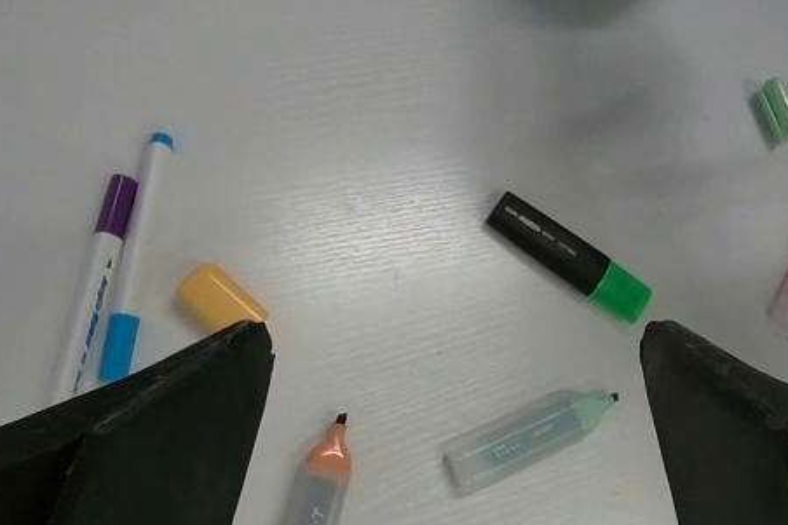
1. What's the distance between the gripper's fingertips and the purple-and-white pen?
23.0 centimetres
